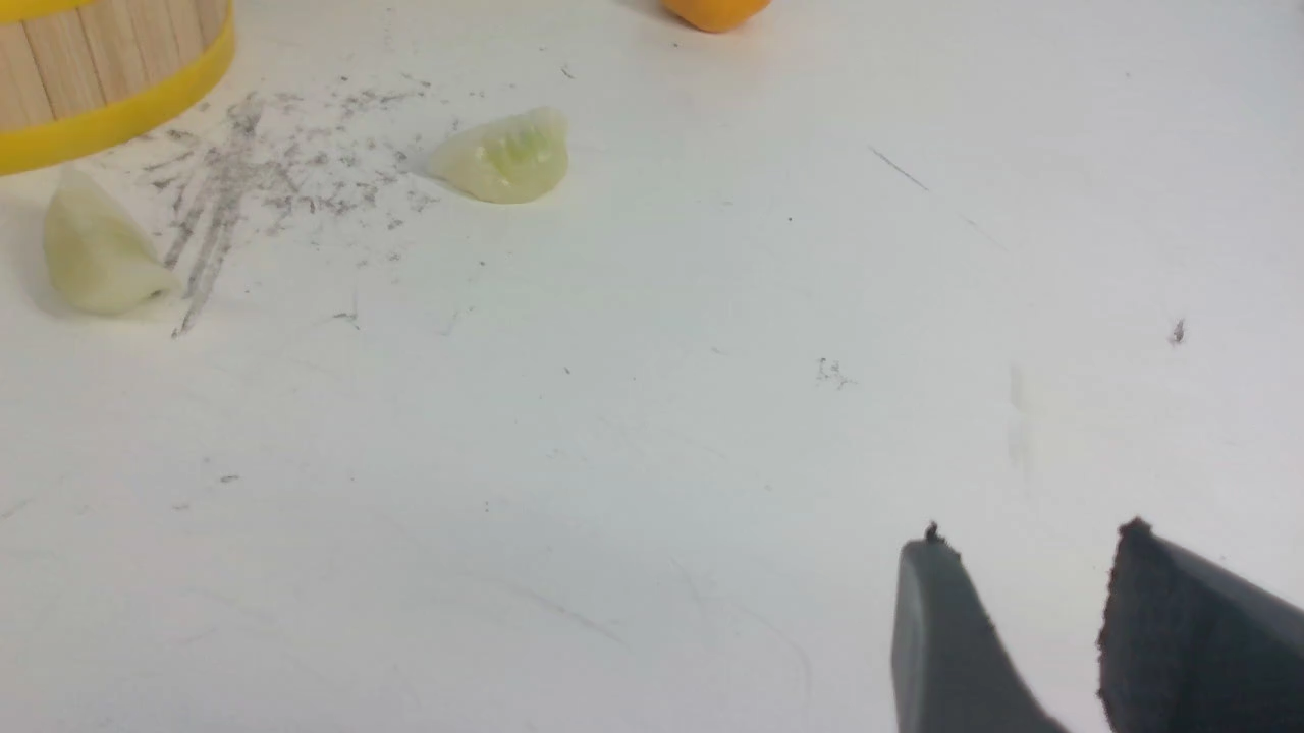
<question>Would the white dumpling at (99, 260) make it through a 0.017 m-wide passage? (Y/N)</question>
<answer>N.</answer>
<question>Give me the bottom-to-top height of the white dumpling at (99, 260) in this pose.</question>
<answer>0.024 m.</answer>
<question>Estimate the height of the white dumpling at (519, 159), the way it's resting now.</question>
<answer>0.022 m.</answer>
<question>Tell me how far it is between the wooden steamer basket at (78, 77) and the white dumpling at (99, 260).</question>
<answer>0.095 m.</answer>
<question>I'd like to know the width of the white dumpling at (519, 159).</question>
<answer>0.031 m.</answer>
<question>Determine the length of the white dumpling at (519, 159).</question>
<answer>0.048 m.</answer>
